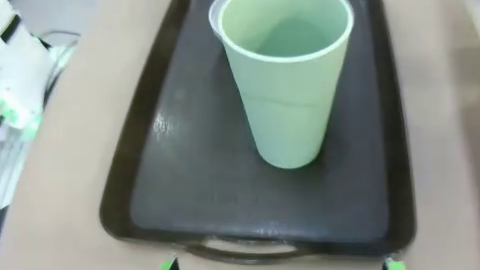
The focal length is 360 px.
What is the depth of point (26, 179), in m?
0.365
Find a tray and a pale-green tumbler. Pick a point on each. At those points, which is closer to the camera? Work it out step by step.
Tray: at (190, 181), depth ≈ 34.4 cm
Pale-green tumbler: at (284, 27), depth ≈ 27.0 cm
Comparison: 27.0 < 34.4
Answer: pale-green tumbler
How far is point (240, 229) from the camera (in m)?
0.318
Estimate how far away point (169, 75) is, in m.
0.408
